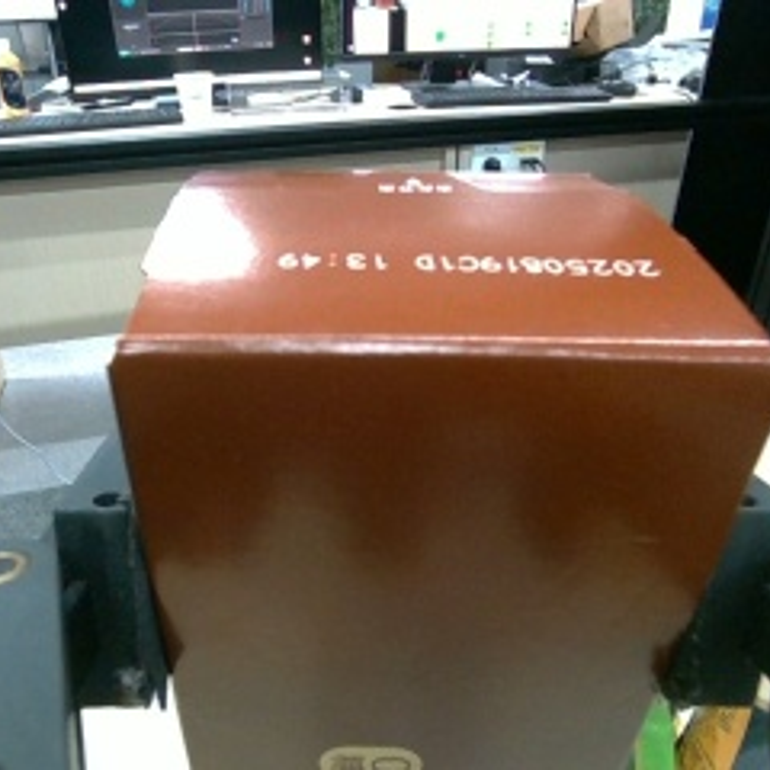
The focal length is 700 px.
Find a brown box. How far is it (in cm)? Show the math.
Position in the image: (450, 376)
Edge pixels: (129, 471), (749, 471)
Size in the image = 749 − 129 = 620 px
True size ≈ 5.5 cm
Distance = focal length × true size ÷ size in the image = 700 × 5.5 ÷ 620 = 6.2 cm
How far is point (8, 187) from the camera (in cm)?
128.4
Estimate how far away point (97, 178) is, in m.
1.322
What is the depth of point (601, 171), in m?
1.624
